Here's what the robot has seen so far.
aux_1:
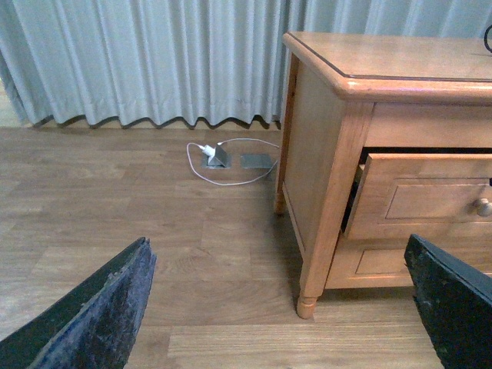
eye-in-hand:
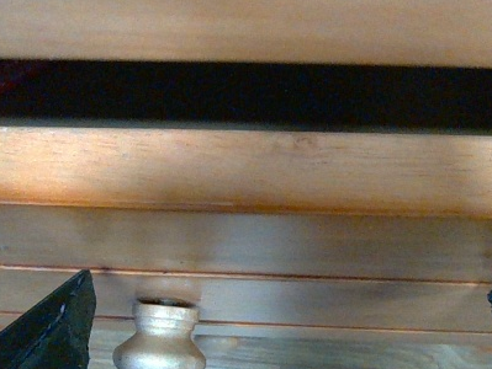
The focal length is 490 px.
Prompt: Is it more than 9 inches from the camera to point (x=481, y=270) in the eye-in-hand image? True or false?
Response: False.

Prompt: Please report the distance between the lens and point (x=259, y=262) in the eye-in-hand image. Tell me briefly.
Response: Point (x=259, y=262) in the eye-in-hand image sits about 3.7 inches away.

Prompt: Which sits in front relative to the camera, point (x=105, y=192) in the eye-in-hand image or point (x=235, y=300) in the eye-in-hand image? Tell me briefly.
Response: Point (x=105, y=192) in the eye-in-hand image is nearer.

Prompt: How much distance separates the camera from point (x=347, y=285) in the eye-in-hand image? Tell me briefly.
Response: Point (x=347, y=285) in the eye-in-hand image sits about 4.1 inches away.

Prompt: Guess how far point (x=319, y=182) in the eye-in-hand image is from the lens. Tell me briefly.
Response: Depth: 2.7 inches.

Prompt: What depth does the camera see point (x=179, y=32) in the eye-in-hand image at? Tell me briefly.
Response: Around 2.7 inches.

